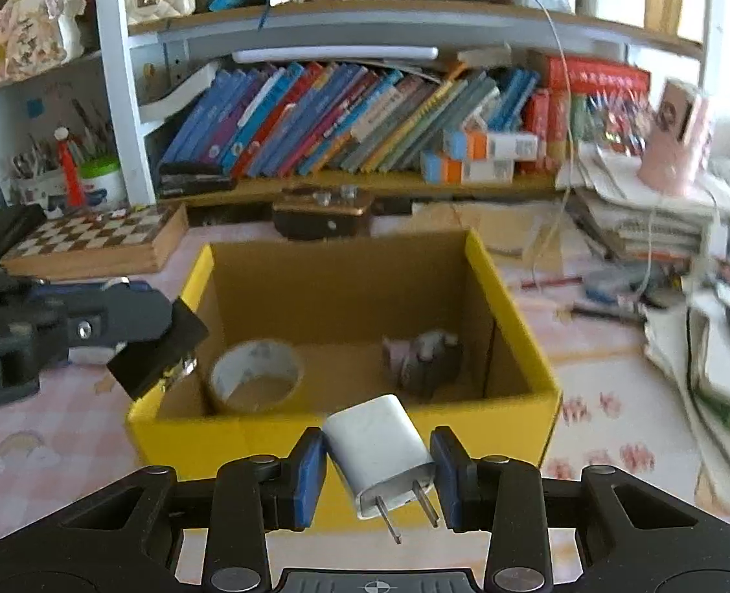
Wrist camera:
Tell me the depth offset from the surface at column 70, row 15 to the surface at column 48, row 76. 10.9 inches
Tell me the depth offset from the surface at column 354, row 445 to the surface at column 627, row 151. 22.4 inches
Tell me the depth offset from the surface at column 725, row 280 to the surface at column 566, row 179. 6.4 inches
Let me know the depth of the surface at column 679, row 11. 23.1 inches
Tell me how far it is between the surface at column 566, row 179 and the surface at column 70, row 15. 31.2 inches
